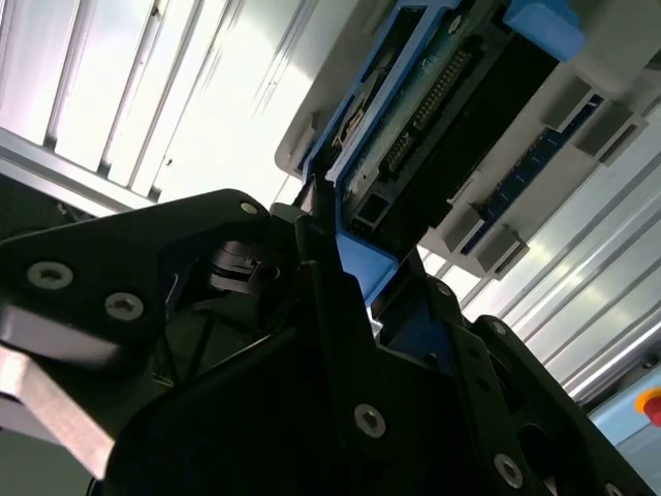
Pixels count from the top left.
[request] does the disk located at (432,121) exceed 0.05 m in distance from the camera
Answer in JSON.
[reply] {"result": true}
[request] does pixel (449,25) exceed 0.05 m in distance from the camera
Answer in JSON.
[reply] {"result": true}
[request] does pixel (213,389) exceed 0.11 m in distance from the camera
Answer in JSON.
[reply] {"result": false}
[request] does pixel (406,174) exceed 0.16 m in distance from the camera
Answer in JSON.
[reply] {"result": false}
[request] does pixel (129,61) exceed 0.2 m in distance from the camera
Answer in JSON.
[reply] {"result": true}
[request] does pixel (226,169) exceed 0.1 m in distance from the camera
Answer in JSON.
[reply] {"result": true}
